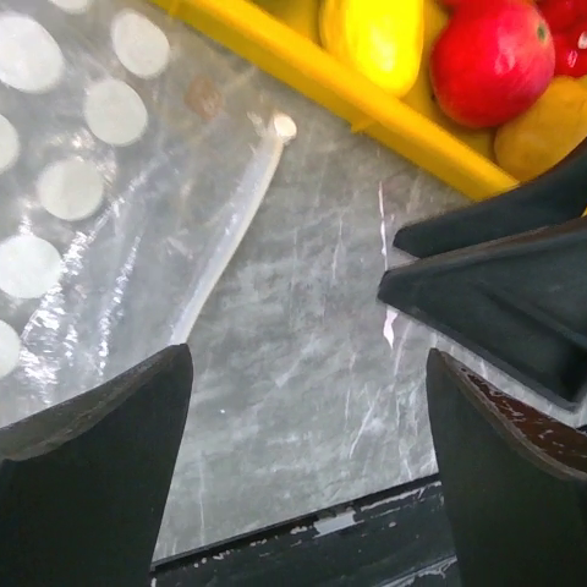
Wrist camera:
### how far forward along the approach axis is the yellow tray at 264,29 relative to the finger tips
Report lengths in inches. No need to be exact.
around 7 inches

### The yellow tray at 264,29, left of the hand or right of it?
left

